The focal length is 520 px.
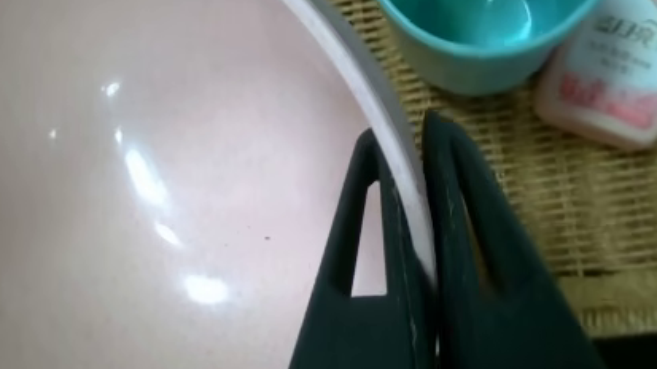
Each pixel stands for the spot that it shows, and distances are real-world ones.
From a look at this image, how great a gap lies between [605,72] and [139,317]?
0.632 ft

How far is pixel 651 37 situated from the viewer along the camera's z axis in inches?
7.55

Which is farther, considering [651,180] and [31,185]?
[651,180]

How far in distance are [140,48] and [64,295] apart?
0.260ft

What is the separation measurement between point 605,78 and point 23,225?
0.701 ft

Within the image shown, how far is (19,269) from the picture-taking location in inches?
6.43

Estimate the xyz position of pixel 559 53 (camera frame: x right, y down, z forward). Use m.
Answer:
(0.096, -0.054, 0.203)

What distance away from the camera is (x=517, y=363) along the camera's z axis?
0.219 feet

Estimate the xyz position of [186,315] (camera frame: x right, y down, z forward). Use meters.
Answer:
(-0.044, 0.041, 0.167)

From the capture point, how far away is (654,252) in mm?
219

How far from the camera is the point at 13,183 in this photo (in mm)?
162

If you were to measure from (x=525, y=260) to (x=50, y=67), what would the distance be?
0.468 ft

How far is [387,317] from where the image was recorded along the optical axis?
0.077m

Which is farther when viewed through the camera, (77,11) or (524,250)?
(77,11)

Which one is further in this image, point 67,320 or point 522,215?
point 522,215

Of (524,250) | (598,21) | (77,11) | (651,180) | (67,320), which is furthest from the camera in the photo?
(651,180)

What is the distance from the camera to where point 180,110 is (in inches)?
6.26

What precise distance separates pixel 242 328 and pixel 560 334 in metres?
0.111

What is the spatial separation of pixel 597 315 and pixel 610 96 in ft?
0.282

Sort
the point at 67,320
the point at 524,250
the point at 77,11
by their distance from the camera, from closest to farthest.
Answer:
the point at 524,250 → the point at 77,11 → the point at 67,320

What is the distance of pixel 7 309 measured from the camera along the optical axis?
6.31 inches

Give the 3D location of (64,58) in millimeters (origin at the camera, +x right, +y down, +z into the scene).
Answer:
(-77, -37, 153)

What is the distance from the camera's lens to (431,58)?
0.173 meters
